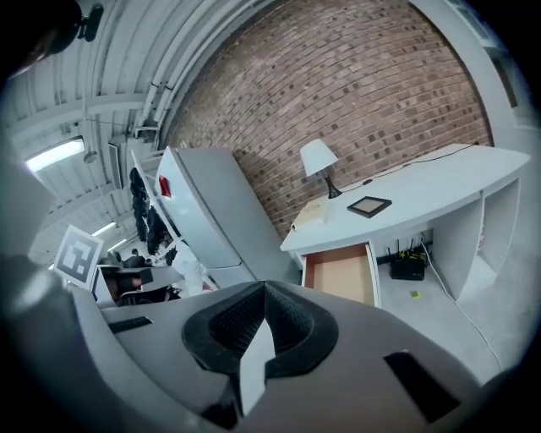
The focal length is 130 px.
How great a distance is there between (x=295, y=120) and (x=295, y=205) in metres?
0.656

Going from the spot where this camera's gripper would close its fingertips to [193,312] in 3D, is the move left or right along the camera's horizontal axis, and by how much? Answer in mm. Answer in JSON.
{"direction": "left", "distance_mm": 34}

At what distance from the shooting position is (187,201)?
2.284ft

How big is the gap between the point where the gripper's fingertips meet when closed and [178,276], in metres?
0.143

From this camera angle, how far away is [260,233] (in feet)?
3.304

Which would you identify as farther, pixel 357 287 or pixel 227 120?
pixel 227 120

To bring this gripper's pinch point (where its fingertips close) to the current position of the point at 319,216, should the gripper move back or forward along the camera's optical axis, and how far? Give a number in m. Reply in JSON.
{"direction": "forward", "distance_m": 0.408}

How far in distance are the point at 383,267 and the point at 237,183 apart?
1399mm

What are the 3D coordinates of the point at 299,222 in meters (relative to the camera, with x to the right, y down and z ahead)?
(0.141, 0.026, 0.575)

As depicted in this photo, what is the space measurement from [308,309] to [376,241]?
1063 millimetres

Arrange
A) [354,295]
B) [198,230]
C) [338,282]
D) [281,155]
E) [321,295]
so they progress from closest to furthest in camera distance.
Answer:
[321,295] < [354,295] < [338,282] < [198,230] < [281,155]

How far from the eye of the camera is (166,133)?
1.385m

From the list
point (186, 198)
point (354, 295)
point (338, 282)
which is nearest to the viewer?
point (354, 295)

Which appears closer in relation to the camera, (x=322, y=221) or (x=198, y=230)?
(x=322, y=221)

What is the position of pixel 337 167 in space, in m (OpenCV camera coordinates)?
(0.480, -0.351, 0.797)

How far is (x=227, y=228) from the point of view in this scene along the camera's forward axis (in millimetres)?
779

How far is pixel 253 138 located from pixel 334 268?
3.583 feet

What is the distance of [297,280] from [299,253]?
2.668 feet

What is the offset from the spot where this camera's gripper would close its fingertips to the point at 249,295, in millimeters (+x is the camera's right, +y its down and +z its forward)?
(-7, 4, -23)

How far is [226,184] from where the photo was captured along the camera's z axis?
888 mm

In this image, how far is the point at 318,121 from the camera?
717 millimetres

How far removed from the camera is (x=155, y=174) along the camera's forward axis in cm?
104.1

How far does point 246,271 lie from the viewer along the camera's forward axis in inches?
30.57

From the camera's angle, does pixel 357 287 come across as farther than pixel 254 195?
No

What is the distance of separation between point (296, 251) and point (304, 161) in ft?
1.753

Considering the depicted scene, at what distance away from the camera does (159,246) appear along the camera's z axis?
58.48 inches

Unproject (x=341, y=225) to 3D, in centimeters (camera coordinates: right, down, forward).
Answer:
(26.7, 3.0, 43.6)
